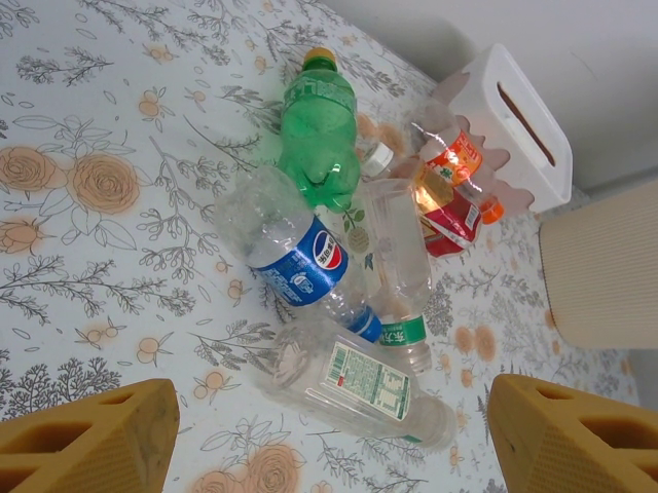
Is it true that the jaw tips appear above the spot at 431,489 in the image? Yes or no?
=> Yes.
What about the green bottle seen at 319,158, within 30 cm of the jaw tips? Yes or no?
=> Yes.
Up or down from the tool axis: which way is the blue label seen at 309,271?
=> Down.
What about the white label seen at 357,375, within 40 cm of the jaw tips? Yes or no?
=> Yes.
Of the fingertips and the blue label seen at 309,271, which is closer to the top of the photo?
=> The blue label seen at 309,271.
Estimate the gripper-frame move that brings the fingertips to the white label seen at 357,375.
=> Right by 1.8 cm, down by 11.5 cm, forward by 13.0 cm.
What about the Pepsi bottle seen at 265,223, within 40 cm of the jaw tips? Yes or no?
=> Yes.
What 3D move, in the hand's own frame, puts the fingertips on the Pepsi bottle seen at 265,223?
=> Left by 4.0 cm, down by 2.1 cm, forward by 16.0 cm.
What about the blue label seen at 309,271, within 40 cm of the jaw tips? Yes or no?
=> Yes.
